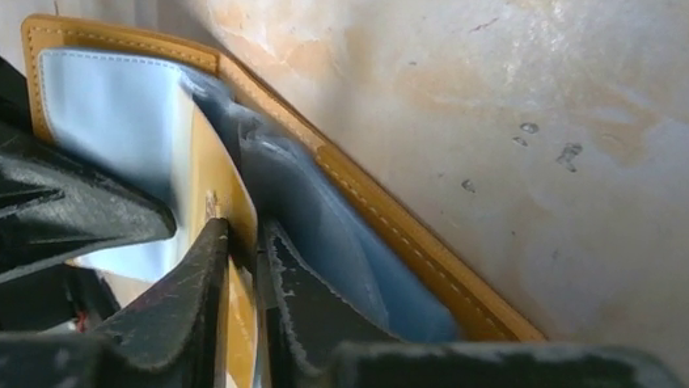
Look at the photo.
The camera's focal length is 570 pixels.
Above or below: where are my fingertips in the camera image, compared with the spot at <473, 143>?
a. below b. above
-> a.
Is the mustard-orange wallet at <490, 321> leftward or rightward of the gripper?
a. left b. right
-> b.
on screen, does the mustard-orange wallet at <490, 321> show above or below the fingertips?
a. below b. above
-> a.
